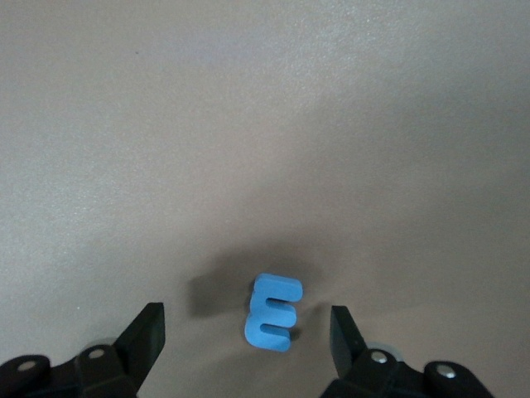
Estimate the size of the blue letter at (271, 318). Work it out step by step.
Physical size ≈ 3.7 cm
Endpoints: (265, 348), (280, 276)
Apparent size = √((280 - 265)² + (348 - 276)²) = 74 px
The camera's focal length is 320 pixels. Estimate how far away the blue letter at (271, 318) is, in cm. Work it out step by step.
Depth = focal length × physical size / apparent size = 320 × 3.7 / 74 = 16.0 cm
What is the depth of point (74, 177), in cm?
15.5
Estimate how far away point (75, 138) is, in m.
0.152
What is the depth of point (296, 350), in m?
0.167
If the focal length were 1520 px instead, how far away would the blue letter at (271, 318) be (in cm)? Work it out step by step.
Depth = focal length × physical size / apparent size = 1520 × 3.7 / 74 = 76.0 cm
